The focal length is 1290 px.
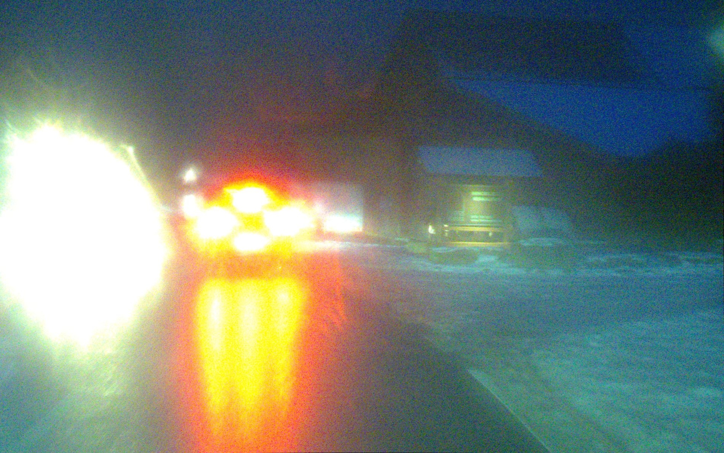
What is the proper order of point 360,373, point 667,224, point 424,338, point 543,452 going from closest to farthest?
point 543,452
point 360,373
point 424,338
point 667,224

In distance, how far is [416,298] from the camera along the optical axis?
19.3 meters

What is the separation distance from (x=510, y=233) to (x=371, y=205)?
23.3 m

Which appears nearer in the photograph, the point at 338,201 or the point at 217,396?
the point at 217,396

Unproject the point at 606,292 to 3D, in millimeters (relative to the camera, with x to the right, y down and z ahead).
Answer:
(4116, 1163, 21511)

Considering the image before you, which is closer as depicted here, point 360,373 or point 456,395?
point 456,395

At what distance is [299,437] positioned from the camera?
8.16 metres

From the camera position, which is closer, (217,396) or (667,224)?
(217,396)

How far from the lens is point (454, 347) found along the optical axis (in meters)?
13.3

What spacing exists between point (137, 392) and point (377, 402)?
1943 mm

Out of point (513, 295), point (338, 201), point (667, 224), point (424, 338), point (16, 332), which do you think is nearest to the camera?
point (16, 332)

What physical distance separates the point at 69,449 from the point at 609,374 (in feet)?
14.5

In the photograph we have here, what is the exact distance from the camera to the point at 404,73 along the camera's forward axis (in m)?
53.3

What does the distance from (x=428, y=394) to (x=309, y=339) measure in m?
3.81

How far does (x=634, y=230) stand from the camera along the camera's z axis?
113 ft

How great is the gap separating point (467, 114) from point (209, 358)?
34789 millimetres

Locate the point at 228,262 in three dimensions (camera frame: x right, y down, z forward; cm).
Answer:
(-260, 81, 2572)

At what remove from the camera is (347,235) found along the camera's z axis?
55.5 m

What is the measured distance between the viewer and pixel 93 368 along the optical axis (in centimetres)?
1173

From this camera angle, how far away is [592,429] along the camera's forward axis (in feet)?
26.9

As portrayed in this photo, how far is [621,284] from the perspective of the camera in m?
23.0

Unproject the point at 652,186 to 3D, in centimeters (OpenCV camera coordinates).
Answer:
(699, -83, 3085)

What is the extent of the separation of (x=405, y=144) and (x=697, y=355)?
41.0 meters
